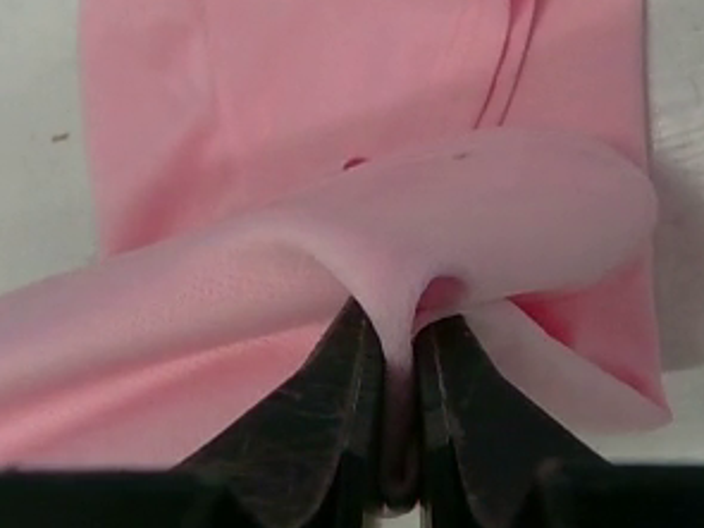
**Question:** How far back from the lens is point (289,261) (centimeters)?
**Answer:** Roughly 16.9 cm from the viewpoint.

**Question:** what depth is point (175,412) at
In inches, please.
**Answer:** 7.4 in or so.

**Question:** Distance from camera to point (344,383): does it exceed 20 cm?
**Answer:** No.

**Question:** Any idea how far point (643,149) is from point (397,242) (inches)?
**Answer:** That's roughly 5.7 in.

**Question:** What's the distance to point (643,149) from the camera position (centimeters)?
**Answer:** 27.6 cm.

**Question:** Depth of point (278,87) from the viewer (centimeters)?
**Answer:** Its depth is about 33.8 cm.

